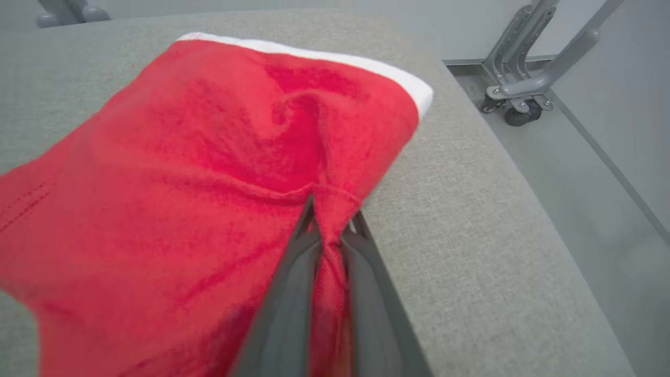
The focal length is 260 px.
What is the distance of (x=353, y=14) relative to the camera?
25.1 cm

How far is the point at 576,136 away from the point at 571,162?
108 millimetres

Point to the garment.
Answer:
(199,173)

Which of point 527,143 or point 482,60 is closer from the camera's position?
point 527,143

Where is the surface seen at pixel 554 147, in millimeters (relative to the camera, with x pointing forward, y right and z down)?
(709, 629, -107)

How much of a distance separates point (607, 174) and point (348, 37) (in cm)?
83.0

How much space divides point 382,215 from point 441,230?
1.34 inches

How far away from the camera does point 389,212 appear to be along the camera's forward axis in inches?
5.67

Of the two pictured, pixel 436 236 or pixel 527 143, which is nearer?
pixel 436 236

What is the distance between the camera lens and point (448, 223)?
14.4 centimetres

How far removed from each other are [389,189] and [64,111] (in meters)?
0.20

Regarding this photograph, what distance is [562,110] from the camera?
0.74m

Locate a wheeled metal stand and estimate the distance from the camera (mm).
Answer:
(523, 99), 770 mm

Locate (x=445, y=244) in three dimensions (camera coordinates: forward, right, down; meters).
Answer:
(0.139, 0.061, 0.032)

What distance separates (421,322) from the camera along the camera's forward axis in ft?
0.39

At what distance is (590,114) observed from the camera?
676 mm

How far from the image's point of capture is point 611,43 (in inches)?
23.23

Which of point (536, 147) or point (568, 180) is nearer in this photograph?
point (568, 180)

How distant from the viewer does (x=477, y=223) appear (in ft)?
0.48
